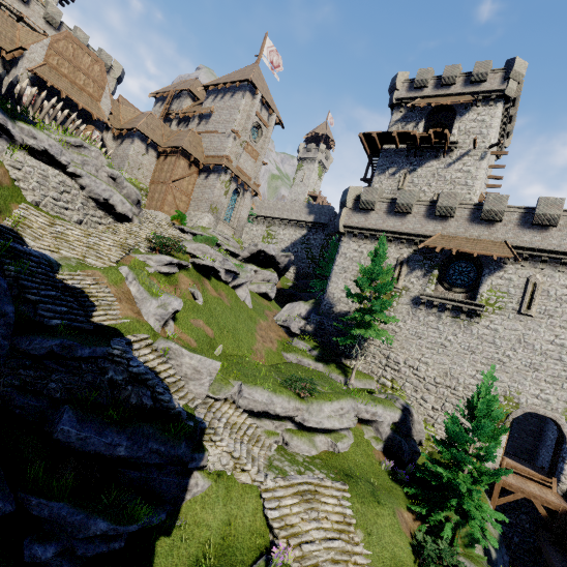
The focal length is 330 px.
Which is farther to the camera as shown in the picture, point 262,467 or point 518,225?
point 518,225

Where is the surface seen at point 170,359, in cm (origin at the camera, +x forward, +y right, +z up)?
(1469, -515, -346)

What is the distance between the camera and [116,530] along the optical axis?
8449 mm

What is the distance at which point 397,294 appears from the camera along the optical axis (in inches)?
1031

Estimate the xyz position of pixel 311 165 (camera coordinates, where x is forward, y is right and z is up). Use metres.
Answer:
(77.11, 6.34, 26.78)

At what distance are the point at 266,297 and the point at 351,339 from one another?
13.4 m

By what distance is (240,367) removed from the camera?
60.4 feet

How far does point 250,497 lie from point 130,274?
37.9 feet

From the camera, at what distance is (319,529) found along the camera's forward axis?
12.2 metres

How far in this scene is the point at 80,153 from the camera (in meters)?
20.7

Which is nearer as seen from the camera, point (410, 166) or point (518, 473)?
point (518, 473)

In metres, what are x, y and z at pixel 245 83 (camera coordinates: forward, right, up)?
(35.10, -3.95, 20.50)

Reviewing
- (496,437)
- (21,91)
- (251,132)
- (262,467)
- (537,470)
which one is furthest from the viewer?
(251,132)

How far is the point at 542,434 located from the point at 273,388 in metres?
23.6

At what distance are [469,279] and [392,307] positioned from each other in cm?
573

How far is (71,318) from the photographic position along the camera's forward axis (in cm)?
1165

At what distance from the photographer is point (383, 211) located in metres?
27.9

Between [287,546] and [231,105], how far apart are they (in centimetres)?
3728

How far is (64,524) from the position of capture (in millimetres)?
8284

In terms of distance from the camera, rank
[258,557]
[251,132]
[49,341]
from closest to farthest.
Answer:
1. [49,341]
2. [258,557]
3. [251,132]

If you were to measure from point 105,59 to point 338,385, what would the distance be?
154ft

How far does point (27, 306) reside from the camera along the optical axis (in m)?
10.5

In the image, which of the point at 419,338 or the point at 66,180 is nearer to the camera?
the point at 66,180
